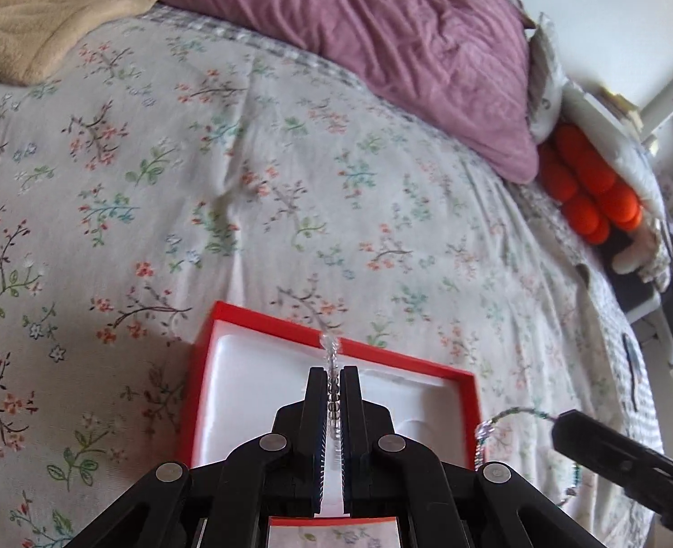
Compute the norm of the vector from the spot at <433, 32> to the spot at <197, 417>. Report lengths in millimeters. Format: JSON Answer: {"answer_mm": 630}
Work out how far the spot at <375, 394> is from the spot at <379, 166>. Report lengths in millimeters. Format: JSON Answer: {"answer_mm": 227}
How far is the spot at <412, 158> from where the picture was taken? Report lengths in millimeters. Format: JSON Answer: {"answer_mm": 365}
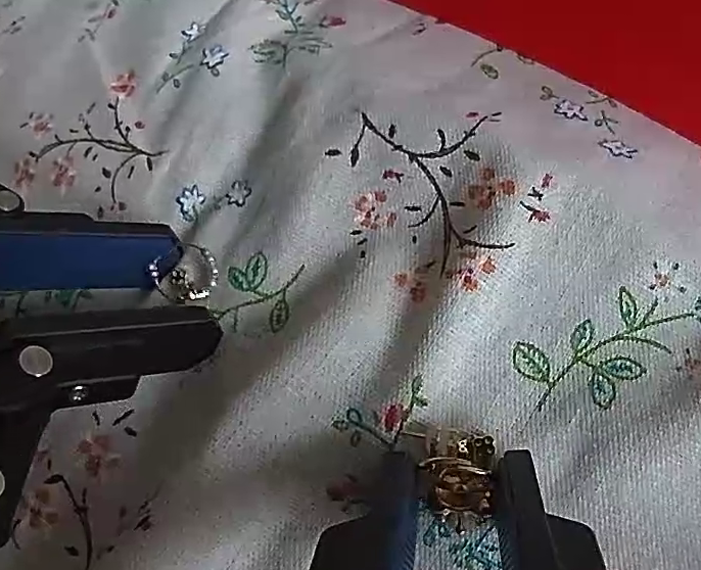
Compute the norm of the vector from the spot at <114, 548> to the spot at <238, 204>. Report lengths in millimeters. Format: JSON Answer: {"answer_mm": 90}
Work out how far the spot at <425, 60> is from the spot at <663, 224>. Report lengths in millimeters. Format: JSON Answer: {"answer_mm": 84}
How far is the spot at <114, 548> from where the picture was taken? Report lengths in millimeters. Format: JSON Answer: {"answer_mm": 121}
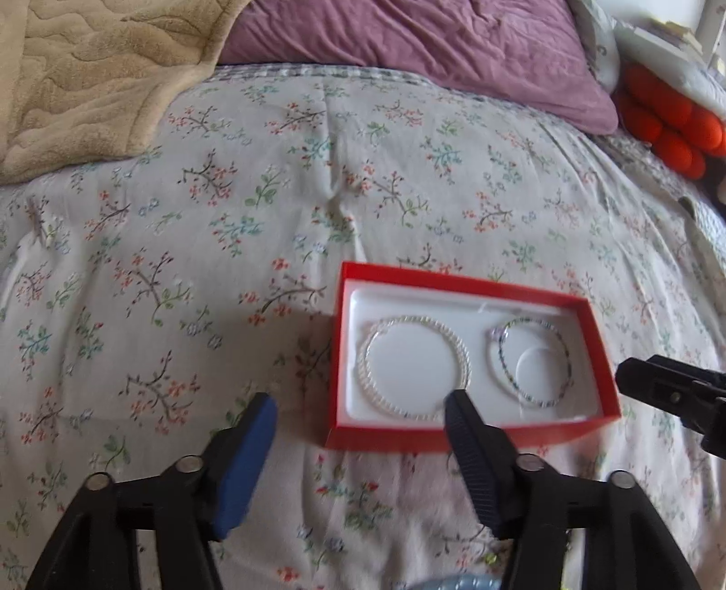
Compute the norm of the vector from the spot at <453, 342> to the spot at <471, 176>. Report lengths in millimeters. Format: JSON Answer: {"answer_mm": 208}
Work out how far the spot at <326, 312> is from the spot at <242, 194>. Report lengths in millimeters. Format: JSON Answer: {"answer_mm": 143}
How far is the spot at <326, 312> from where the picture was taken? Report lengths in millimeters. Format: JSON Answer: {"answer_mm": 224}
